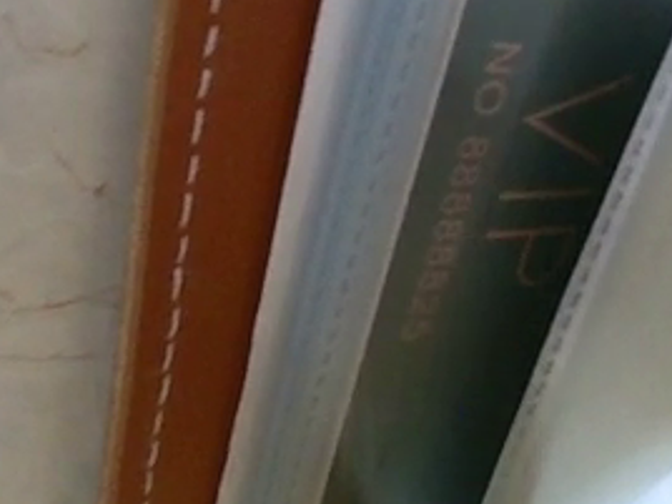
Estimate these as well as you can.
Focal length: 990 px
Question: How far off is the dark VIP card at (495,241) from whoever took this picture? I need it in metres.
Answer: 0.080

Question: How far back from the lens is the card holder at (196,191)? I need it in metres.
Answer: 0.070

Question: How far does the point at (43,435) lie from the point of view of this shot? I need it in metres.
Answer: 0.082

Question: What depth does the camera see the point at (510,76) at? I need it in metres.
Answer: 0.072

